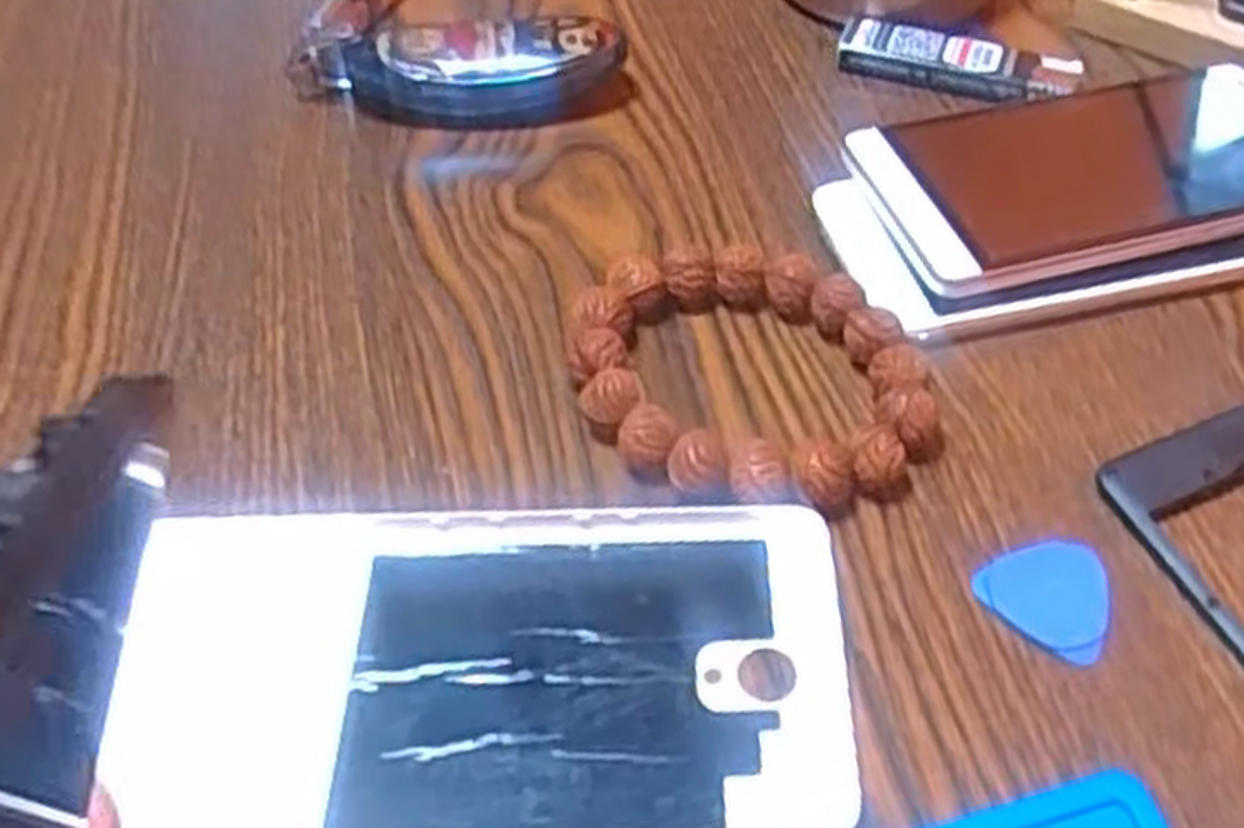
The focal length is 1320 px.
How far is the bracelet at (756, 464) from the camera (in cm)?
32.7
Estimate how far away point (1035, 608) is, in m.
0.29
